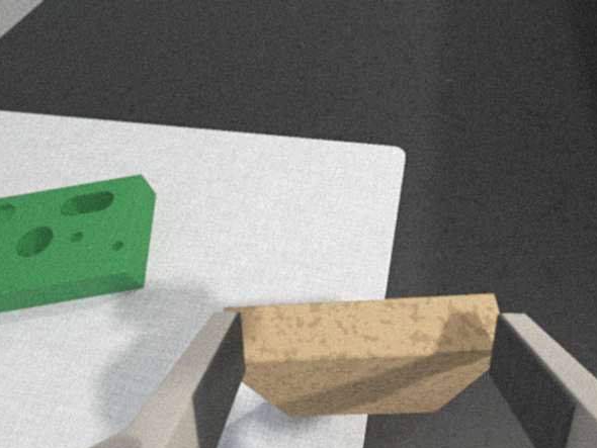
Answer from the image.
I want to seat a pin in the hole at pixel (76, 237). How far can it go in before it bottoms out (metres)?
0.007
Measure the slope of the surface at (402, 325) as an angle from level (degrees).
0
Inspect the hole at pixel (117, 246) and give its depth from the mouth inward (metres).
0.007
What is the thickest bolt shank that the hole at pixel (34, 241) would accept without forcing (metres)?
0.033
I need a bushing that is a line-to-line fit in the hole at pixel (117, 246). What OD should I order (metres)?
0.010
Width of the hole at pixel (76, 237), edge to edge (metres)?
0.012
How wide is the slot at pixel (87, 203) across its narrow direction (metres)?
0.025
